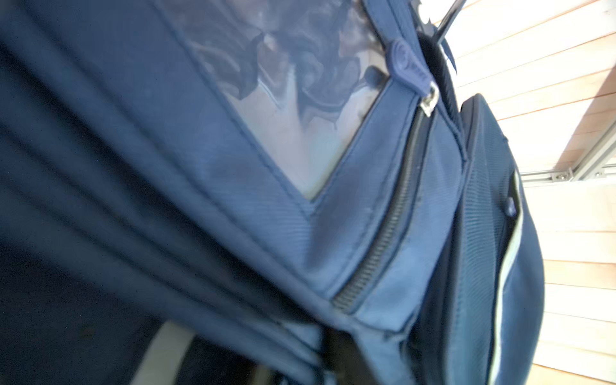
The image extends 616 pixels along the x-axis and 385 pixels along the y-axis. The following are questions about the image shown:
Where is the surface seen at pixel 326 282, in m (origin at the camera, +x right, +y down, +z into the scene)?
(0.008, 0.027, 0.075)

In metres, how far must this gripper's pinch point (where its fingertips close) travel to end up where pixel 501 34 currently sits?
0.463

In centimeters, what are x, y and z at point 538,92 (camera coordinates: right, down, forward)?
(43.8, -18.3, 39.9)

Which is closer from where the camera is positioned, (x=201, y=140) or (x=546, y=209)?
(x=201, y=140)

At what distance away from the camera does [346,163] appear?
0.258 ft

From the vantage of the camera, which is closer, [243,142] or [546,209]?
[243,142]

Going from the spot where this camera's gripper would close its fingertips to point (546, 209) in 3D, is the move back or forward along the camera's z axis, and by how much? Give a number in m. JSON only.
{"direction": "forward", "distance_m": 0.511}

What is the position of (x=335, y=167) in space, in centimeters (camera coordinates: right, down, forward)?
(1.2, -1.0, 7.8)

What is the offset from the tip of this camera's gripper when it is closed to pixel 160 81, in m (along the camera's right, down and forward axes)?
(-0.032, -0.076, -0.044)

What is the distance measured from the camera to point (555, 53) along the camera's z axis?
33.6 centimetres

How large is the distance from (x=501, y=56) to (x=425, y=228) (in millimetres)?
432

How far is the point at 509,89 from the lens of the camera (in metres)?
0.400

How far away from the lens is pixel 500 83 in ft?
1.283

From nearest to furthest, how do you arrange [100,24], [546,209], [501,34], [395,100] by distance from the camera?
[100,24] → [395,100] → [501,34] → [546,209]

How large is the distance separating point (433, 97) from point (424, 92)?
1.0cm

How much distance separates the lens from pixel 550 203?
1.979 ft

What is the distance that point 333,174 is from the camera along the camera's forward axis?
0.076 meters

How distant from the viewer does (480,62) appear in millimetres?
359

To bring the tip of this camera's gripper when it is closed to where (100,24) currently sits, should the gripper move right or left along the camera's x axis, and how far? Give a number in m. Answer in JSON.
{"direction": "left", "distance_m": 0.044}

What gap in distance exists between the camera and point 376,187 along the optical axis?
0.264 ft

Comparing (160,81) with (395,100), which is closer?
(160,81)

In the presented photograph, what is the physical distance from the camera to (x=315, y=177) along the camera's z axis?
0.241 feet

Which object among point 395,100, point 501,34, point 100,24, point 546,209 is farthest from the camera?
point 546,209

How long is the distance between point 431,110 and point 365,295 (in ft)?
0.311

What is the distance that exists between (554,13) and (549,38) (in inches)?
1.51

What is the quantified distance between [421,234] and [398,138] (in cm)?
4.0

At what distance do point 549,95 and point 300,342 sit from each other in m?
0.611
